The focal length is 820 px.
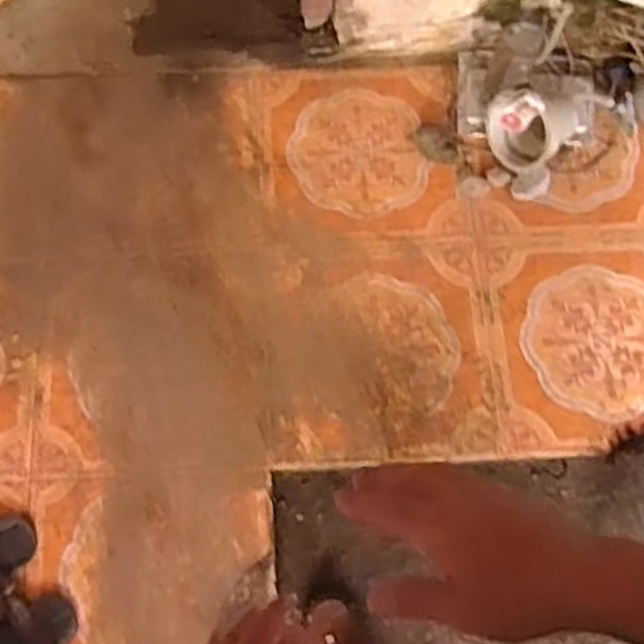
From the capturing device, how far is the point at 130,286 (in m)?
1.493

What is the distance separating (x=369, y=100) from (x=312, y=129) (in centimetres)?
13.2

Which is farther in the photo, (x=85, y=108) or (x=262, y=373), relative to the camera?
(x=85, y=108)

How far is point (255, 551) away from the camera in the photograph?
1.337 meters

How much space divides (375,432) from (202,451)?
0.299 m

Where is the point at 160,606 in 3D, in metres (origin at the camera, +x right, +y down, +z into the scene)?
(-0.257, 0.450, 1.304)

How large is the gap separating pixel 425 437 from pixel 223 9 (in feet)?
3.331

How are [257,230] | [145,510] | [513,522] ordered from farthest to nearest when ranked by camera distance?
[257,230] > [145,510] > [513,522]

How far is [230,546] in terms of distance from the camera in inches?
52.60

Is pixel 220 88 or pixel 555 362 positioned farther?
pixel 220 88

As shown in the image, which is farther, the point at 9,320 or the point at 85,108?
the point at 85,108

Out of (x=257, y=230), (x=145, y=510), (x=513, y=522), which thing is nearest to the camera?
(x=513, y=522)

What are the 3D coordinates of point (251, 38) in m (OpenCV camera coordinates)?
(-0.149, -0.604, 1.711)

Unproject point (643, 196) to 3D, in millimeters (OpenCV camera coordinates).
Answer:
(618, -242, 1595)

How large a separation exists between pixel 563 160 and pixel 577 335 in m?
0.359

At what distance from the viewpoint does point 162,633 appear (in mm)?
1290

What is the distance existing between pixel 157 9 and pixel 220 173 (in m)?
0.422

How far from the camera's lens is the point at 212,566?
4.362 ft

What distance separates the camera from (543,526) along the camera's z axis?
18.03 inches

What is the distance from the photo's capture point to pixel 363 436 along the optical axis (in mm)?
1405

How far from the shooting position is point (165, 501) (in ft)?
4.446

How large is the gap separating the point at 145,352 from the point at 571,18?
1.014 meters

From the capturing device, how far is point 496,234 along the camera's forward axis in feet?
5.080
